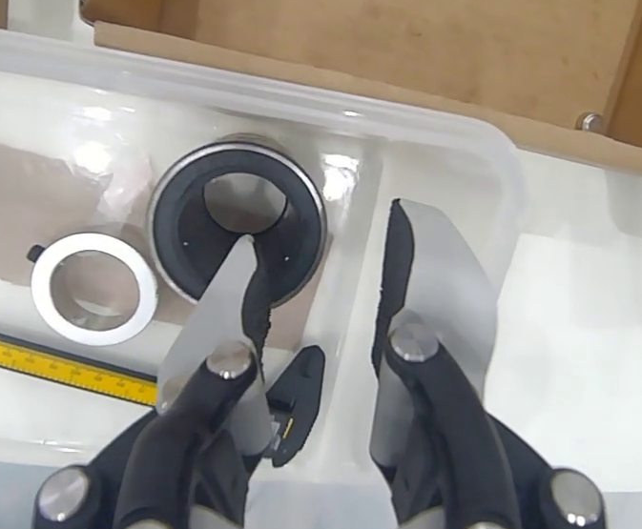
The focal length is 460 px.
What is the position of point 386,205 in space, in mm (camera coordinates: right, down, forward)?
(30, -27, 207)

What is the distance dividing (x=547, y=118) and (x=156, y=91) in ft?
0.571

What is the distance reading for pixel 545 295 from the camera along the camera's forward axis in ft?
0.763

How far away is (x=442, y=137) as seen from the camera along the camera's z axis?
4.15 inches

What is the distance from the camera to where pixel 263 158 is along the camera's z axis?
0.123 m

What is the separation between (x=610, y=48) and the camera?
193 mm

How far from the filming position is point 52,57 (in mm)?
90

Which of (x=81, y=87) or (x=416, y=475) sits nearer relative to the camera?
(x=416, y=475)

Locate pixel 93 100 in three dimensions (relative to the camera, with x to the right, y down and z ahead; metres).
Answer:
(-0.090, -0.065, 0.177)

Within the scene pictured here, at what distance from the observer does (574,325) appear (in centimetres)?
24.1

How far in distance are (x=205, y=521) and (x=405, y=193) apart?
0.167 m

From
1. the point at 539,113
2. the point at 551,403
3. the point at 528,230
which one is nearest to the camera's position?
the point at 539,113

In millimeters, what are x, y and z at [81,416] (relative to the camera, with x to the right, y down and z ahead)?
(-116, 74, 222)

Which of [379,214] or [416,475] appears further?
[379,214]

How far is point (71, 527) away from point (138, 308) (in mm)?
131

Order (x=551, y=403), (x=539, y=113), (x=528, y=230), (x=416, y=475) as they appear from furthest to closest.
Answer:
1. (x=551, y=403)
2. (x=528, y=230)
3. (x=539, y=113)
4. (x=416, y=475)

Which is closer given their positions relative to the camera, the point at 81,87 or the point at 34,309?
the point at 81,87

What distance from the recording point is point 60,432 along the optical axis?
0.733 ft

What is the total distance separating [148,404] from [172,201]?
131 mm

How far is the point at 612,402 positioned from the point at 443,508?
253 millimetres

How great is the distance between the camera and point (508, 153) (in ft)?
0.355

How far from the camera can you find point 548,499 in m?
0.067

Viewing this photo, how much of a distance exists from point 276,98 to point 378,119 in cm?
2.3
